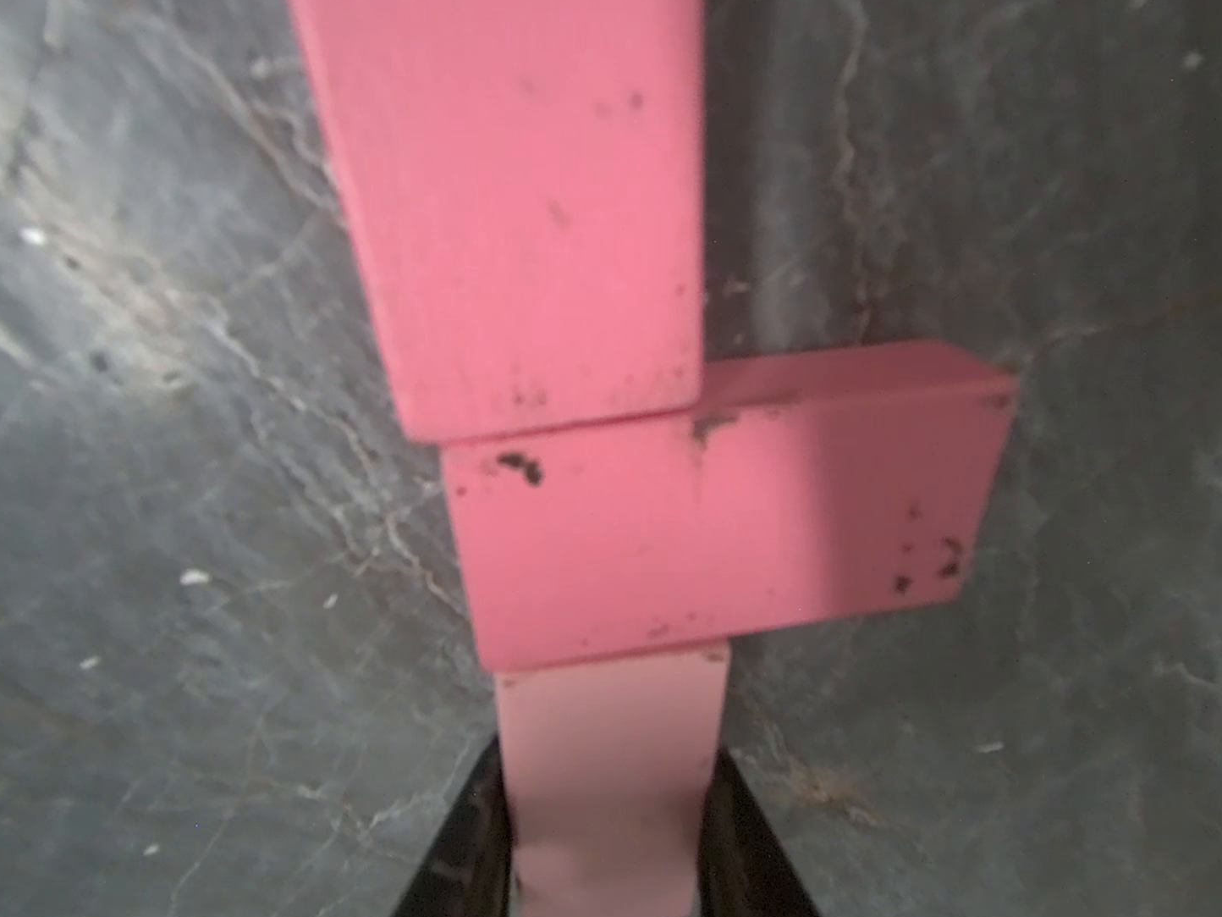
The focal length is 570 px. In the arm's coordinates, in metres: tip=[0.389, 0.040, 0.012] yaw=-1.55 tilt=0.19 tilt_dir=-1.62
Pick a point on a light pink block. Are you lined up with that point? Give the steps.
Light pink block: at (610, 758)
Going straight down, the gripper lands at: (614, 774)
Gap right in the image: about -0.004 m
Gap up in the image: about 0.020 m
Image right, in the arm's axes = (cos(yaw), sin(yaw)) = (cos(-1.55), sin(-1.55)) = (0.021, -1.000)
Image up, in the arm's axes = (-sin(yaw), cos(yaw)) = (1.000, 0.021)
Move = gap right * image right + gap up * image up = -0.004 * (0.021, -1.000) + 0.020 * (1.000, 0.021) = (0.020, 0.004) m
New position = tip + move = (0.389, 0.040) + (0.020, 0.004) = (0.409, 0.044) m
Length of the move = sqrt(0.020^2 + 0.004^2) = 0.02040 m
Lined up (within 0.02 m)? 0.02040 >= 0.02, so no
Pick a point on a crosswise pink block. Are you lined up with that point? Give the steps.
Crosswise pink block: at (714, 521)
Going straight down, the gripper lands at: (614, 774)
Gap right in the image: about 0.007 m
Gap up in the image: about 0.055 m
Image right, in the arm's axes = (cos(yaw), sin(yaw)) = (cos(-1.55), sin(-1.55)) = (0.021, -1.000)
Image up, in the arm's axes = (-sin(yaw), cos(yaw)) = (1.000, 0.021)
Move = gap right * image right + gap up * image up = 0.007 * (0.021, -1.000) + 0.055 * (1.000, 0.021) = (0.055, -0.006) m
New position = tip + move = (0.389, 0.040) + (0.055, -0.006) = (0.444, 0.034) m
Length of the move = sqrt(0.055^2 + (-0.006)^2) = 0.055 m
Lined up (within 0.02 m)? 0.055 >= 0.02, so no
